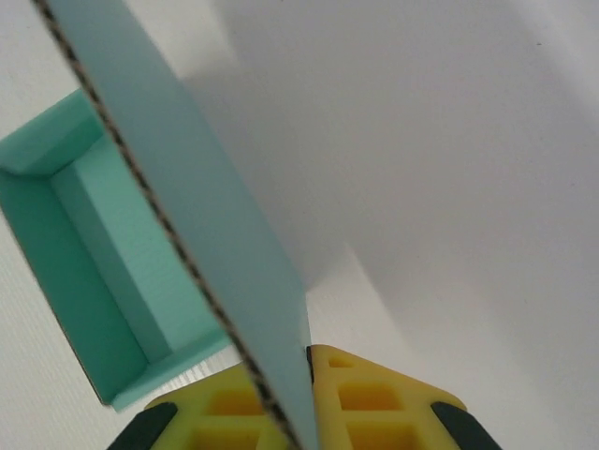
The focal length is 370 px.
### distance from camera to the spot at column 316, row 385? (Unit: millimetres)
Approximately 70 mm

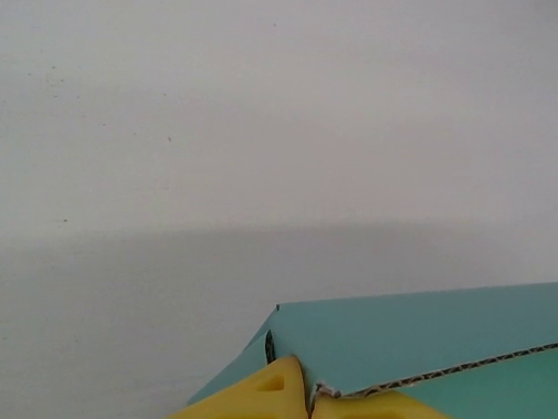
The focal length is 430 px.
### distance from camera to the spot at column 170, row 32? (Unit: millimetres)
Approximately 259 mm

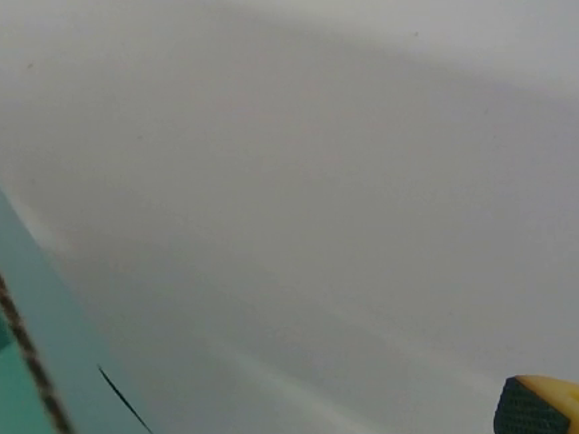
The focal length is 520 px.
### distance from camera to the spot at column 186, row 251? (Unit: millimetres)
Approximately 241 mm

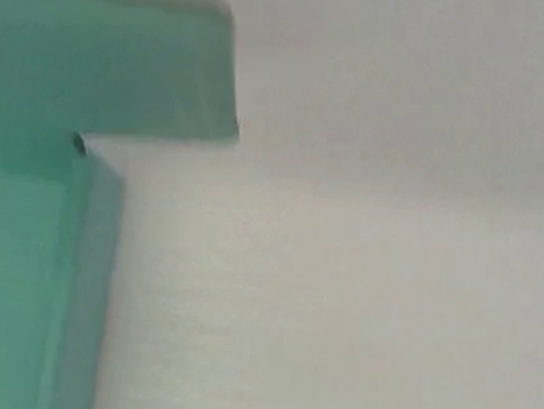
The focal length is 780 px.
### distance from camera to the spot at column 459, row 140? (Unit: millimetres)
Approximately 215 mm

